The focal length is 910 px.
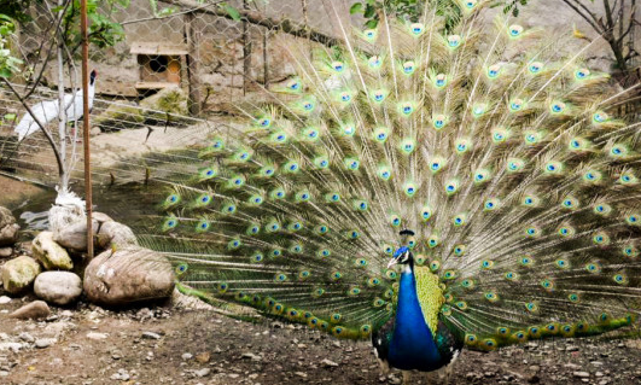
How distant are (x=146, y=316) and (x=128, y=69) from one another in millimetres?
5606

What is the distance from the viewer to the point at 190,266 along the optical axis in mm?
4626

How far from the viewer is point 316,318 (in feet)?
14.2

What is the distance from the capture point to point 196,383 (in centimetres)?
459

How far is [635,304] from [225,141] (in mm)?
2231

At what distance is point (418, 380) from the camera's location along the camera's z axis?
4.70 meters

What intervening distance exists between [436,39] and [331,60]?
567 millimetres

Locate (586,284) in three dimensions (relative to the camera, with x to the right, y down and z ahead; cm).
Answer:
(125, 43, 423)

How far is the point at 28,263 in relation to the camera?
18.0 ft

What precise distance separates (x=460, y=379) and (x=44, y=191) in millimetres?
4379

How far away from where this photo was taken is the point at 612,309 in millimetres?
4178

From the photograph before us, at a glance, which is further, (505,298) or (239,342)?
(239,342)

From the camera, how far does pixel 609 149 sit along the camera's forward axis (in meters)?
4.38

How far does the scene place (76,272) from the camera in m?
5.61

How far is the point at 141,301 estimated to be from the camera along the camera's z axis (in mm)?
5406

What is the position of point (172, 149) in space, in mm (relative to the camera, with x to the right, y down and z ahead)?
(-1254, -367, 7684)

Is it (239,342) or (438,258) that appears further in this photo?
(239,342)

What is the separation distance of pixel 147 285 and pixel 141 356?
58 centimetres

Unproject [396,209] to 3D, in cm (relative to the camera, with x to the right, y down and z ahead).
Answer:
(37, 8, 439)

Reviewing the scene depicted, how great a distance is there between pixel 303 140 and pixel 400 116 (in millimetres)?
517
